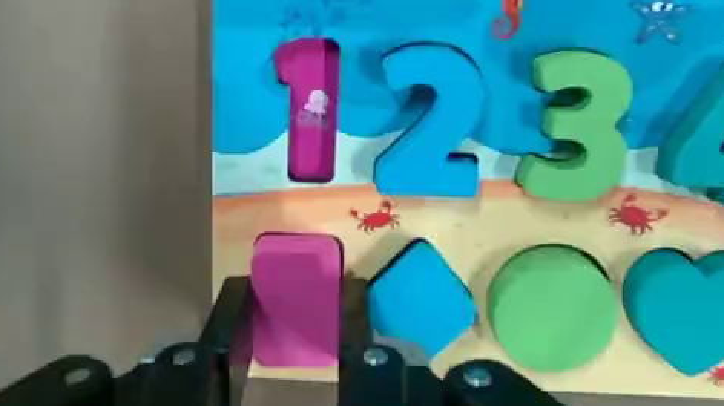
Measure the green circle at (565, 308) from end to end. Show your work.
True span ≈ 3.6 cm
Edge pixels: (488, 308), (615, 308)
Apparent span = 615 − 488 = 127 px
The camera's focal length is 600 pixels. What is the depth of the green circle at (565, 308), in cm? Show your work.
Distance from the camera = focal length × true span / apparent span = 600 × 3.6 / 127 = 17.0 cm
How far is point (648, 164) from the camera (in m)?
0.168
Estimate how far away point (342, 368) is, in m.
0.112
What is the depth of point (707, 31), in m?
0.161
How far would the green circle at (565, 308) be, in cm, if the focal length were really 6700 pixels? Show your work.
Distance from the camera = focal length × true span / apparent span = 6700 × 3.6 / 127 = 189.9 cm
